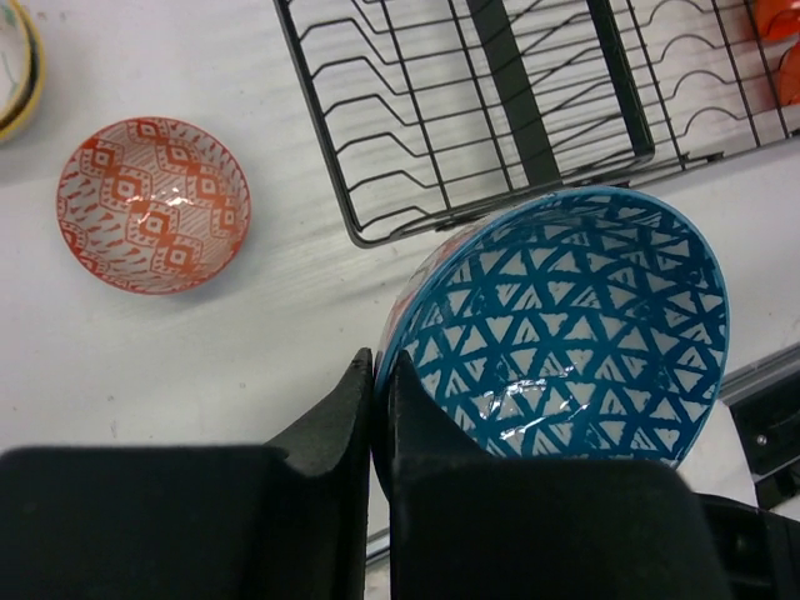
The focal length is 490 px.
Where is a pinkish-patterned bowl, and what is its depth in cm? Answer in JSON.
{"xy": [151, 204], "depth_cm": 35.7}
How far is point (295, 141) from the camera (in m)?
0.39
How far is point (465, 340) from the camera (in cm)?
17.8
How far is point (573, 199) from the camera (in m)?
0.13
